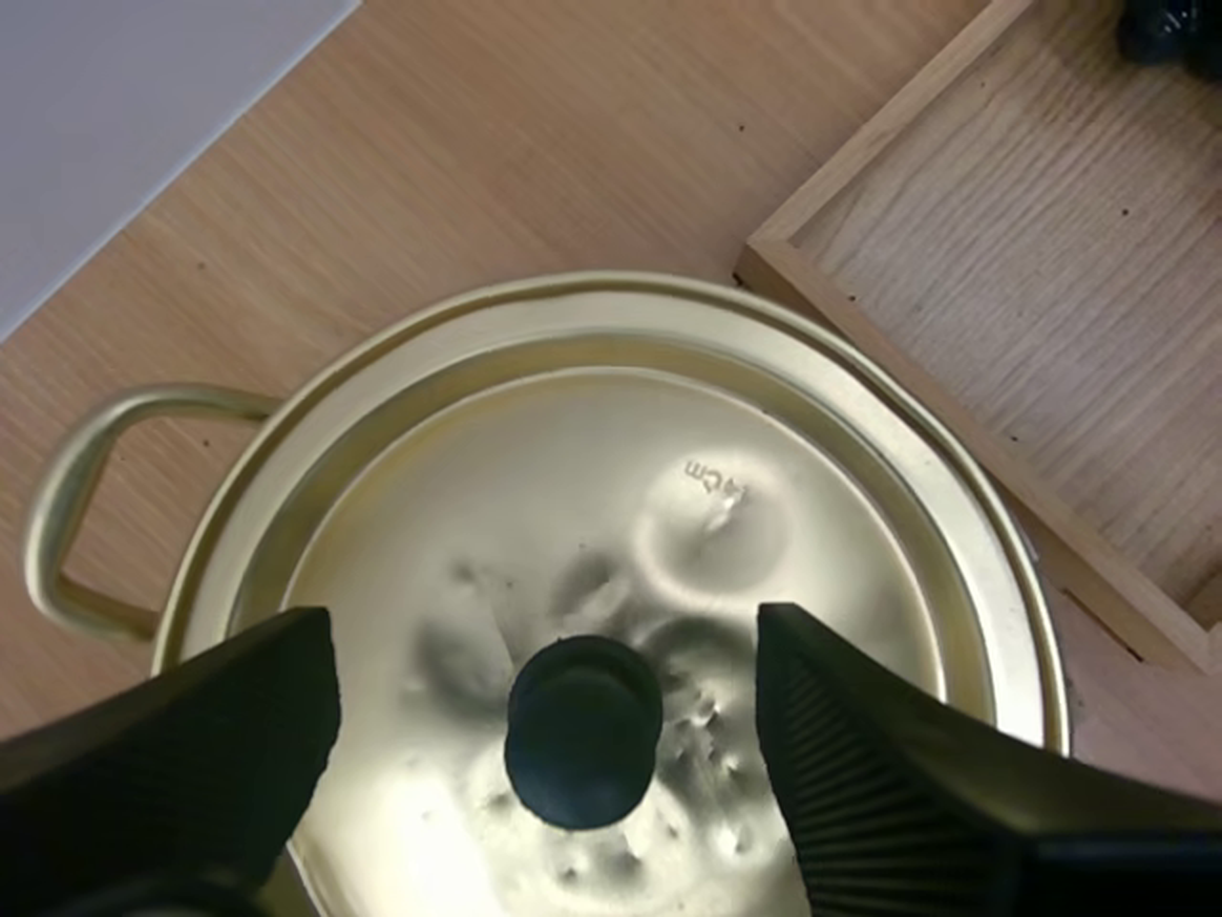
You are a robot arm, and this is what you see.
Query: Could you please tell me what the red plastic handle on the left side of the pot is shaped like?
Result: The handle on the left is actually gold-coloured metal rather than red plastic, and it forms a loop.
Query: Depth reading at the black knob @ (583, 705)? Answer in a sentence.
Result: As far as I can tell, the black knob @ (583, 705) is 0.112 metres from the camera.
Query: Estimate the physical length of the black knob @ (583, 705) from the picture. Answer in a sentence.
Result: The longest side of the black knob @ (583, 705) is approximately 0.034 metres.
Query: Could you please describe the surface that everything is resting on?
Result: Everything is resting on a light brown surface with a wood grain.
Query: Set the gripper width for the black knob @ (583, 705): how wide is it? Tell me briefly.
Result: For the black knob @ (583, 705), the width is 0.024 metres.
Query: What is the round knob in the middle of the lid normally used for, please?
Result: Lifting the lid
